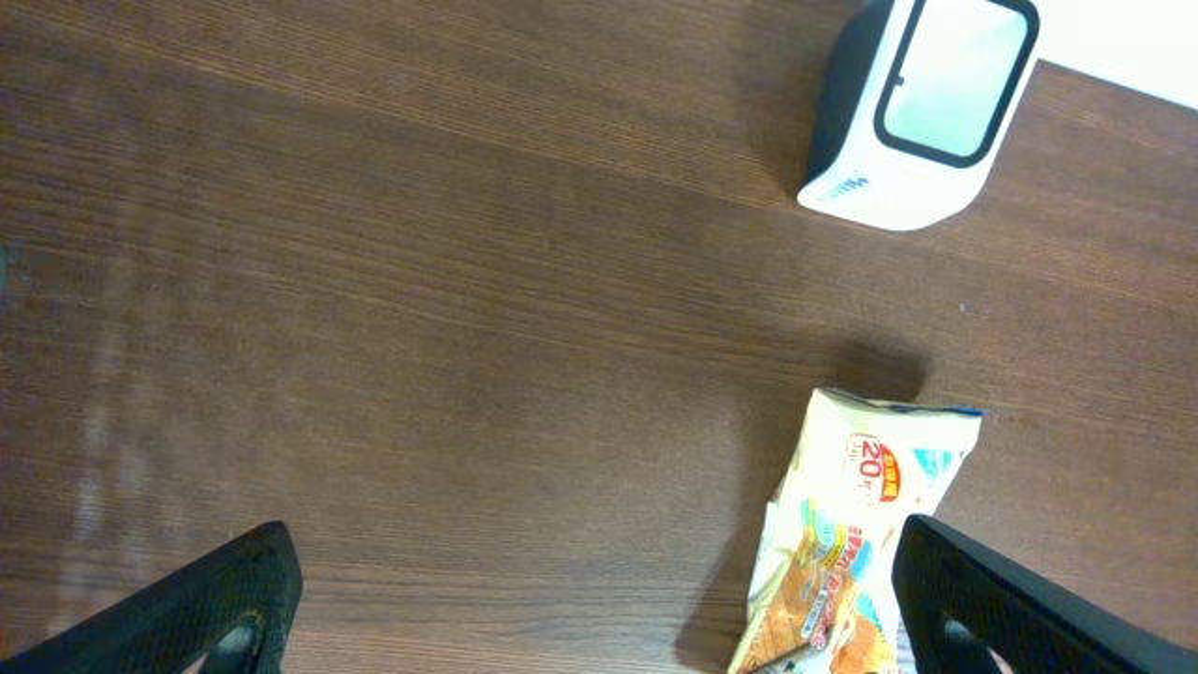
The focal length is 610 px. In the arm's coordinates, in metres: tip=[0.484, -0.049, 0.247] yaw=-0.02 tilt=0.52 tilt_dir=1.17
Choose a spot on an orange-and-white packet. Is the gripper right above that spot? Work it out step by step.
Orange-and-white packet: pixel (880, 455)
Going straight down, the gripper lands at: (505, 406)
Offset right in the picture ≈ 0.218 m
Offset up in the picture ≈ -0.029 m
Picture right, in the arm's axes = (cos(yaw), sin(yaw)) = (cos(-0.02), sin(-0.02)) = (1.000, -0.020)
Picture up, in the arm's axes = (-sin(yaw), cos(yaw)) = (0.020, 1.000)
Move = offset right × picture right + offset up × picture up = 0.218 × (1.000, -0.020) + (-0.029) × (0.020, 1.000) = (0.217, -0.033) m
Target = tip + move = (0.484, -0.049) + (0.217, -0.033) = (0.701, -0.082) m
Length of the move = √(0.217² + (-0.033)²) = 0.219 m
Lined up (within 0.02 m)? 0.219 ≥ 0.02, so no
